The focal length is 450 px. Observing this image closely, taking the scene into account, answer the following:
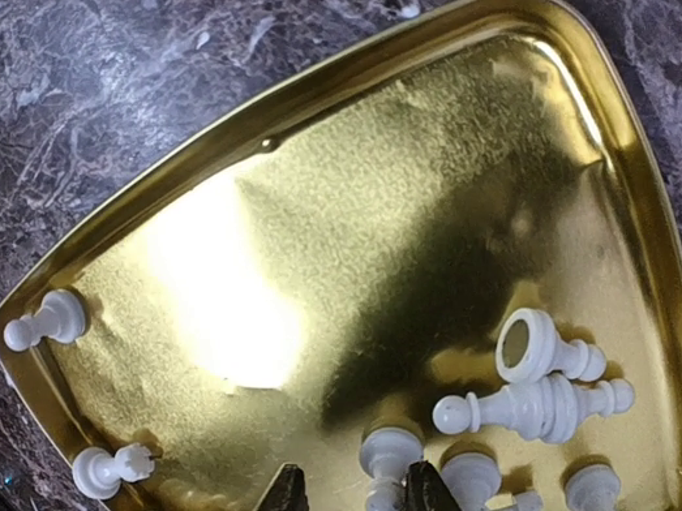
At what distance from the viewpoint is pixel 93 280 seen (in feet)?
0.355

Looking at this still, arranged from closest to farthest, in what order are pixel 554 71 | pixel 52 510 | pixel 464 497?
pixel 554 71, pixel 464 497, pixel 52 510

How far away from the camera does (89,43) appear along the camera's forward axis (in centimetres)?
9.2

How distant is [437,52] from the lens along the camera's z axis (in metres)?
0.076

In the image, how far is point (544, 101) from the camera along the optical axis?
75 mm

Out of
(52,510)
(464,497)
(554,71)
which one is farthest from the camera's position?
(52,510)

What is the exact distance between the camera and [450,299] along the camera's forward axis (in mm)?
90

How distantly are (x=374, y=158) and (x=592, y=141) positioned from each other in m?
0.043

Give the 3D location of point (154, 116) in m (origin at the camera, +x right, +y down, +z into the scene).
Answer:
(-0.043, -0.032, 0.094)

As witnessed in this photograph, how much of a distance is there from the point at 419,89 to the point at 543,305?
0.050 m

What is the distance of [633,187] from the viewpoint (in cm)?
7.3

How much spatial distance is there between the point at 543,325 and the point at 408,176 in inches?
1.52

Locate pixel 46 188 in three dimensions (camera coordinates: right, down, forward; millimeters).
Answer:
(-83, -19, 107)

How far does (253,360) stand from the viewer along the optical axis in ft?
0.341

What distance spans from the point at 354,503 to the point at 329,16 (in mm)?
121

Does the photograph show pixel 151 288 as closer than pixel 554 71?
No

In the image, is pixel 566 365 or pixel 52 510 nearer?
pixel 566 365

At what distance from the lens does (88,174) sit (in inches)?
4.03

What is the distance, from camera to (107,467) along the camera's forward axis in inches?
4.56

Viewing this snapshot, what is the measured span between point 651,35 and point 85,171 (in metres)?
0.135

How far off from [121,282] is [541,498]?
12.5 centimetres

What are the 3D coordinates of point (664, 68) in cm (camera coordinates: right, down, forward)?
(6.5, -3.8, 6.9)

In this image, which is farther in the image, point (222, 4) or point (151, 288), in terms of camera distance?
point (151, 288)
